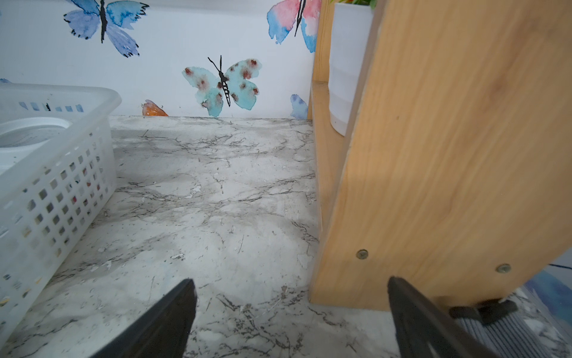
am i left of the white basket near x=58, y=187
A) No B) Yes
A)
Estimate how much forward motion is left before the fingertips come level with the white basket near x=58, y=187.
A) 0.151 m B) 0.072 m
B)
